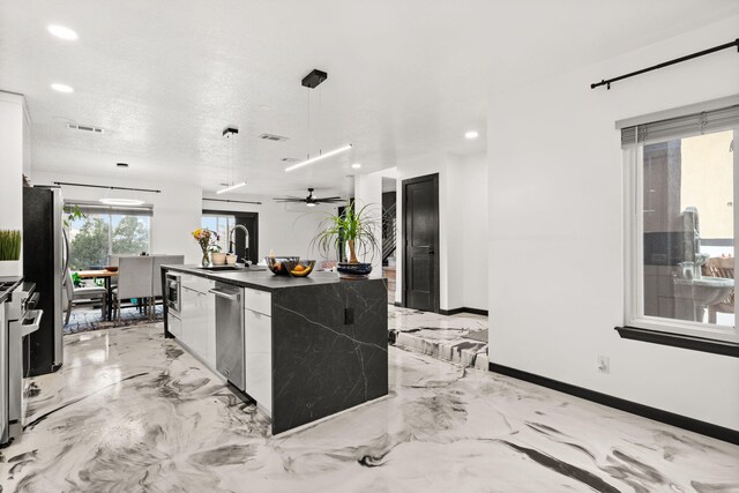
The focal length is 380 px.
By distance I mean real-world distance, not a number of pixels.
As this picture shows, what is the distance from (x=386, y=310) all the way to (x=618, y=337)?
164cm

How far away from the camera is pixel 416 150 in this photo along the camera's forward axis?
18.1 ft

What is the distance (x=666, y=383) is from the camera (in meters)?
2.47

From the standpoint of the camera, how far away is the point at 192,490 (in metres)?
1.80

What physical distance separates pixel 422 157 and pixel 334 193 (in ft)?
14.6

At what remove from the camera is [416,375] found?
3.37 meters

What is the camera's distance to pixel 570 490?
1793mm

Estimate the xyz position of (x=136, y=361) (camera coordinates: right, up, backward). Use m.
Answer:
(-2.28, -1.13, -3.74)

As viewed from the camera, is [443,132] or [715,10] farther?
[443,132]

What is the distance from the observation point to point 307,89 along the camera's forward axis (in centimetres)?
335

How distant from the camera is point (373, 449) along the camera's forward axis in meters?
2.14

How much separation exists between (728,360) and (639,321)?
50 centimetres

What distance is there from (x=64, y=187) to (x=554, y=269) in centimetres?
817

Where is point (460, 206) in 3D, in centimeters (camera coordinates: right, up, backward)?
(135, 60, -571)

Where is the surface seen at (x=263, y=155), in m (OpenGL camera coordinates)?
(-1.59, 1.37, -5.75)

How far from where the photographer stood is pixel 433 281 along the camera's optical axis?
5.79 metres

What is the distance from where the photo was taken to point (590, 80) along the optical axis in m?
2.85

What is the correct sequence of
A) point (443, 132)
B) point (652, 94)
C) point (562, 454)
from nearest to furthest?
point (562, 454) < point (652, 94) < point (443, 132)

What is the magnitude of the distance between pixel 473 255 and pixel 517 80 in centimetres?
297

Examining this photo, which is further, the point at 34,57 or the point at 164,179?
the point at 164,179

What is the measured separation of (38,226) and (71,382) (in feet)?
4.73

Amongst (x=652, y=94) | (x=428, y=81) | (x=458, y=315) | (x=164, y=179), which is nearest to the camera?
(x=652, y=94)

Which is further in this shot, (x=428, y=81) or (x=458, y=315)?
(x=458, y=315)
